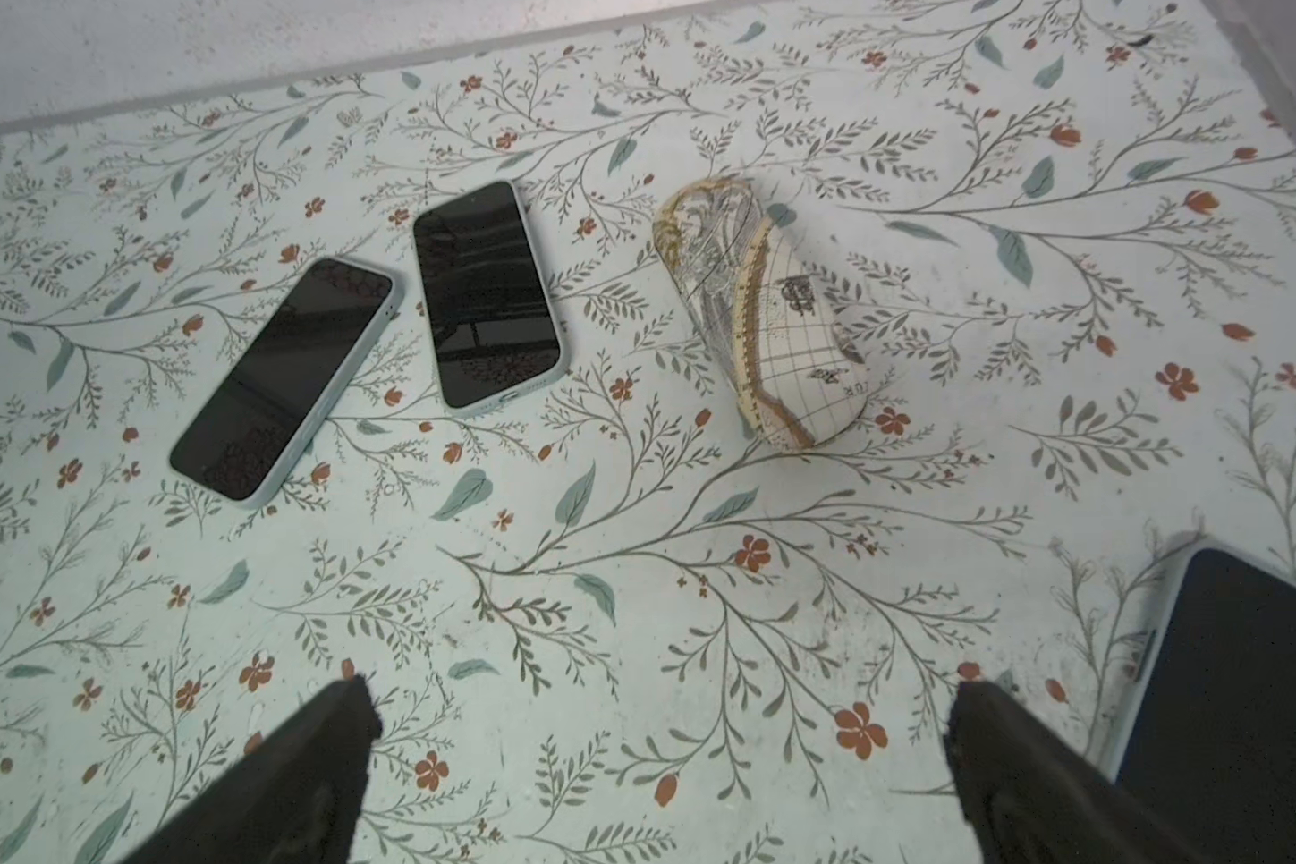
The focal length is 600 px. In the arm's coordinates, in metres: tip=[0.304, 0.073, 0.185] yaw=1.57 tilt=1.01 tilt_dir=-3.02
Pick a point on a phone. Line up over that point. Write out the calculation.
Phone: at (245, 439)
Going straight down, the gripper lands at: (753, 745)
Gap right in the picture ~ -0.278 m
Gap up in the picture ~ 0.141 m
Picture right, in the arm's axes = (cos(yaw), sin(yaw)) = (cos(1.57), sin(1.57)) = (0.001, 1.000)
Picture up, in the arm's axes = (-sin(yaw), cos(yaw)) = (-1.000, 0.001)
Move = gap right * picture right + gap up * picture up = -0.278 * (0.001, 1.000) + 0.141 * (-1.000, 0.001) = (-0.141, -0.278) m
Goal = tip + move = (0.304, 0.073) + (-0.141, -0.278) = (0.163, -0.205) m
Length of the move = sqrt((-0.141)**2 + (-0.278)**2) = 0.312 m
Lined up before the move (within 0.02 m)? 0.312 >= 0.02, so no
